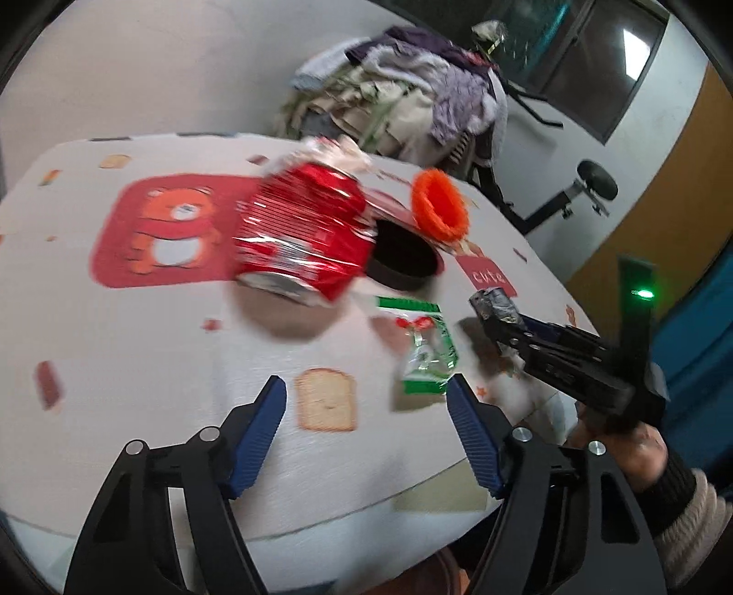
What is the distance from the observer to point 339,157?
0.832ft

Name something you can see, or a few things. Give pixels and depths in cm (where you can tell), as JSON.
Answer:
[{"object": "green wrapper", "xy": [426, 348]}, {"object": "crushed red can", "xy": [303, 234], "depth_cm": 19.4}]

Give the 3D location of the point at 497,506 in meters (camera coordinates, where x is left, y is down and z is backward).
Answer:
(-0.111, 0.168, -0.170)

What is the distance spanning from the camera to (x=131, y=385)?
12.4 cm

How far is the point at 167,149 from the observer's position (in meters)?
0.289

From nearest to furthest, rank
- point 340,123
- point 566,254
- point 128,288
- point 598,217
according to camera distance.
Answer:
point 128,288, point 340,123, point 598,217, point 566,254

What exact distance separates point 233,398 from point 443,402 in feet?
0.504

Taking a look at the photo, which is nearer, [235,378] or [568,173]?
[235,378]

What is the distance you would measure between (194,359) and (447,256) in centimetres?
30.8

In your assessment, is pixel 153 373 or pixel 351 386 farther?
pixel 351 386

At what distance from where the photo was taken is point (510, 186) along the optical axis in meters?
1.252

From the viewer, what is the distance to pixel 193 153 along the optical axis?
0.993 feet

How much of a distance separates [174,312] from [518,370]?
0.322 meters

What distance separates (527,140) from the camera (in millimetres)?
1104

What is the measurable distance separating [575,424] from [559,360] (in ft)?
0.696

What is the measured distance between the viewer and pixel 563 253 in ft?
3.752

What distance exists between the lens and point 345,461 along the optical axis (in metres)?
0.153

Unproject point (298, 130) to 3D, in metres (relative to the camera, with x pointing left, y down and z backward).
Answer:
(0.238, -0.629, -0.860)
